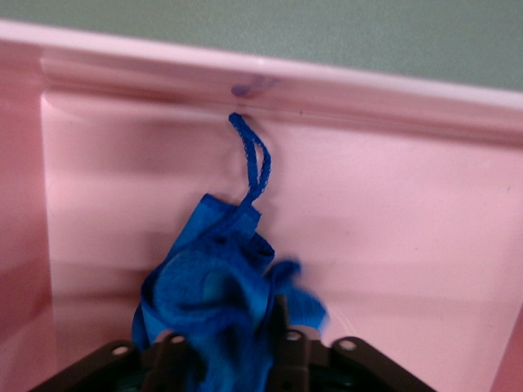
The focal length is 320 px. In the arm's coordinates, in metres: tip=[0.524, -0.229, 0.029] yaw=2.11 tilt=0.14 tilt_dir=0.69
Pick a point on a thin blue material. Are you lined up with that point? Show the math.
Thin blue material: at (217, 302)
Going straight down, the gripper lands at: (242, 312)
Error right in the picture ≈ -0.012 m
Error up in the picture ≈ 0.011 m
Picture right, in the arm's axes = (cos(yaw), sin(yaw)) = (cos(2.11), sin(2.11)) = (-0.513, 0.858)
Picture up, in the arm's axes = (-sin(yaw), cos(yaw)) = (-0.858, -0.513)
Move = error right × picture right + error up × picture up = -0.012 × (-0.513, 0.858) + 0.011 × (-0.858, -0.513) = (-0.003, -0.016) m
Goal = tip + move = (0.524, -0.229) + (-0.003, -0.016) = (0.521, -0.245) m
Distance to move = √((-0.003)² + (-0.016)²) = 0.016 m
Lined up (within 0.02 m)? 0.016 < 0.02, so yes
